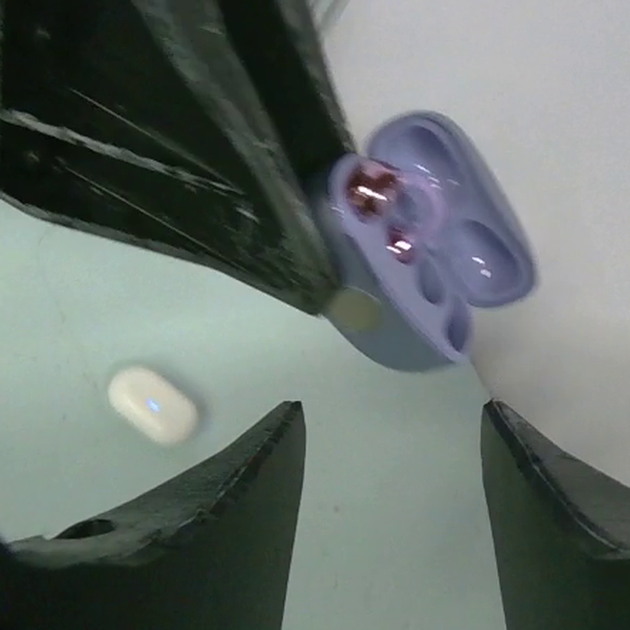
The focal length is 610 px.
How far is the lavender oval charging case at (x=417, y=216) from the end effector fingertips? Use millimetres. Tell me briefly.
I'd put it at 50 millimeters.
